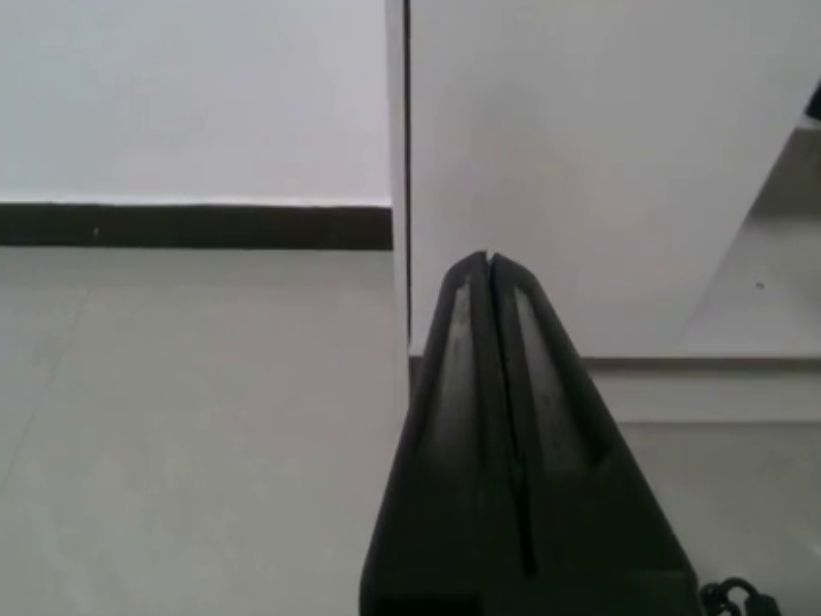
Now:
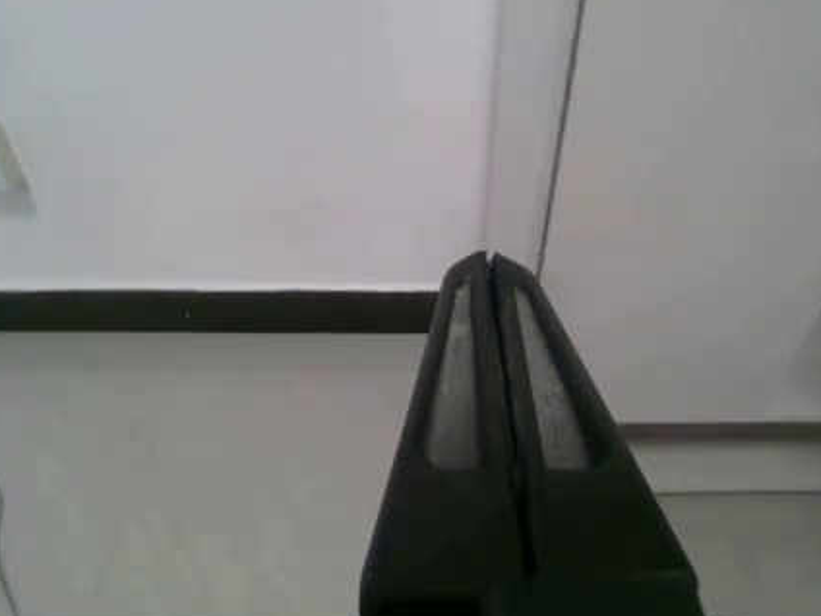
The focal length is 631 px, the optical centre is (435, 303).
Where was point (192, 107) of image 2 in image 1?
out of view
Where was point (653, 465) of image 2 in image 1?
hidden
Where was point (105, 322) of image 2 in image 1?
[5, 238]
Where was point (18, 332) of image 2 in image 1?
out of view
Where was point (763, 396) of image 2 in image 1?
[672, 330]
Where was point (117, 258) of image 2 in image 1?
[5, 170]
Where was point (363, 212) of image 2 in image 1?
[264, 121]
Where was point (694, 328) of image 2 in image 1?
[588, 260]
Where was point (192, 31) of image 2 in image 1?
out of view
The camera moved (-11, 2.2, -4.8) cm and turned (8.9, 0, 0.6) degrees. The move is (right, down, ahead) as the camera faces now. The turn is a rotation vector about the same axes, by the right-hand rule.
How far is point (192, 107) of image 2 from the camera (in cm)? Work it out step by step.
Same point in image 1: out of view, so can't triangulate
Estimated depth: about 71.5 cm
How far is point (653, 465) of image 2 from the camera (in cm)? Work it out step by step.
Same point in image 1: hidden, so can't triangulate
Estimated depth: about 78.0 cm
